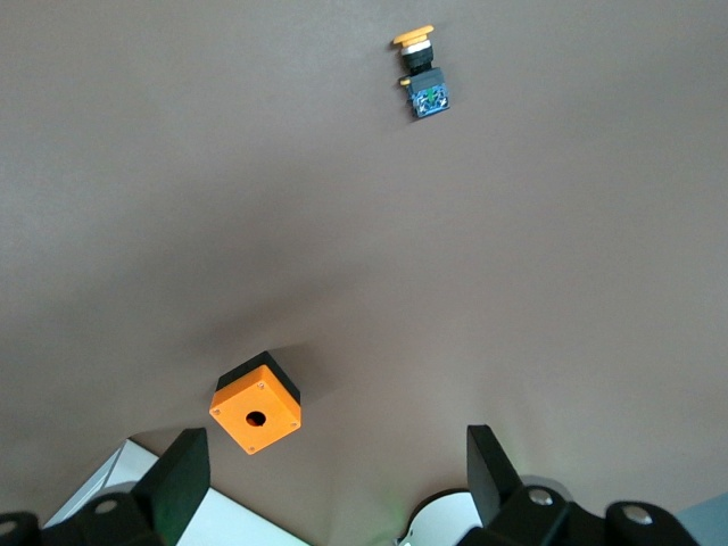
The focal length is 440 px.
Is the surface at (522,121) set back farther from the camera than the surface at (65,43)? Yes.
